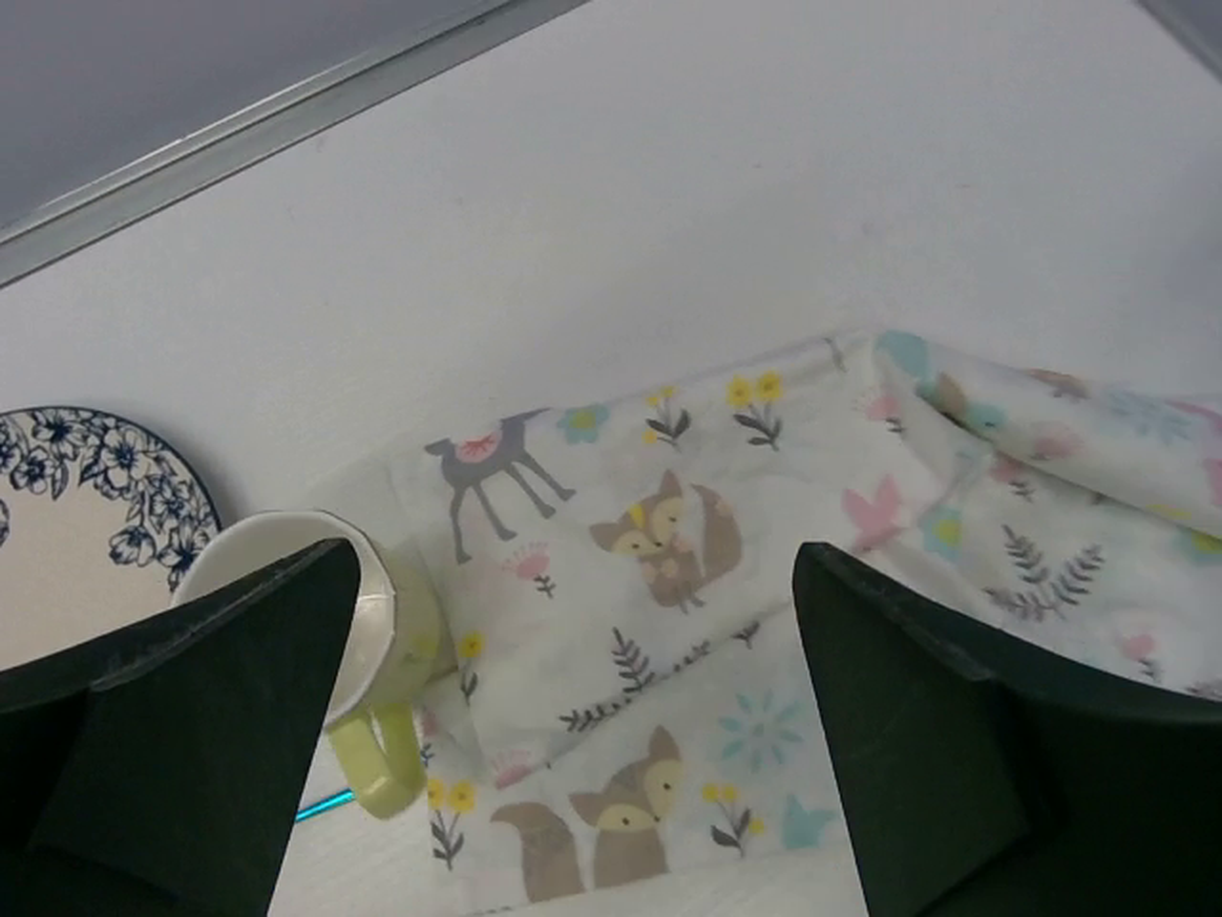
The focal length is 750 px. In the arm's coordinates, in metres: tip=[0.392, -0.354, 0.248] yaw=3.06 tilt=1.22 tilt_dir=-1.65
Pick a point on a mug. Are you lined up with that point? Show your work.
Mug: pixel (382, 640)
Going straight down, the gripper lands at: (595, 658)
Gap right in the image ≈ -0.073 m
Gap up in the image ≈ -0.004 m
Image right, in the arm's axes = (cos(yaw), sin(yaw)) = (cos(3.06), sin(3.06)) = (-0.997, 0.082)
Image up, in the arm's axes = (-sin(yaw), cos(yaw)) = (-0.082, -0.997)
Move = gap right × image right + gap up × image up = -0.073 × (-0.997, 0.082) + (-0.004) × (-0.082, -0.997) = (0.073, -0.002) m
New position = tip + move = (0.392, -0.354) + (0.073, -0.002) = (0.465, -0.356) m
Distance to move = √(0.073² + (-0.002)²) = 0.073 m
Lined up (within 0.02 m)? 0.073 ≥ 0.02, so no
